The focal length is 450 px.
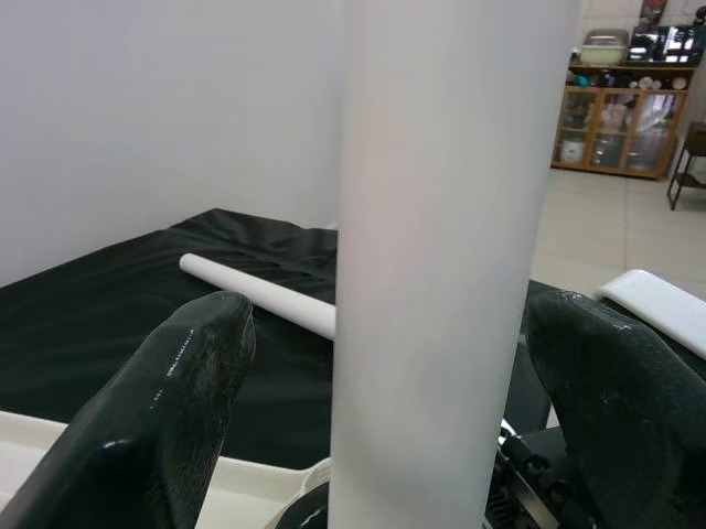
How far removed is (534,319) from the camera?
0.309 ft

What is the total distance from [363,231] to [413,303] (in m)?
0.014

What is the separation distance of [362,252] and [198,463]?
4.1 centimetres

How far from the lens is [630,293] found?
125mm

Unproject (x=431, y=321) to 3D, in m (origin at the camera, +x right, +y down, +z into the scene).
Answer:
(0.012, 0.009, 0.072)

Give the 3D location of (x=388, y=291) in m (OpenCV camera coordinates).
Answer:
(0.005, 0.004, 0.072)

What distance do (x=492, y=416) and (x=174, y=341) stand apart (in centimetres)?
5.7

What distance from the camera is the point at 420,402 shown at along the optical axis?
77 millimetres

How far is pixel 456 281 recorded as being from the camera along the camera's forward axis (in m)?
0.069

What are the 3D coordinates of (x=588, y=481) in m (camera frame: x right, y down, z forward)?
(0.040, 0.038, 0.080)

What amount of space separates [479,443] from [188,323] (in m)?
0.057

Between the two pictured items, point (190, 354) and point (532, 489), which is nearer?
point (190, 354)

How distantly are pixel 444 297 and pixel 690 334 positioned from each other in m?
0.080

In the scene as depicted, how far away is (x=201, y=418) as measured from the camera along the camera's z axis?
71 millimetres

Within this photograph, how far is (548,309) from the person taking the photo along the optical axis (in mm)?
91

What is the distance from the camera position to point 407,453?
0.081m

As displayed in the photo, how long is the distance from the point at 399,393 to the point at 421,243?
0.027 m

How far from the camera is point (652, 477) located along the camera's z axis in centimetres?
6.5

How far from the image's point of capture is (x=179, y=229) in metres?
0.795

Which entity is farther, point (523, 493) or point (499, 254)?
point (523, 493)

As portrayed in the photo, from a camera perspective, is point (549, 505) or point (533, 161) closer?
point (533, 161)
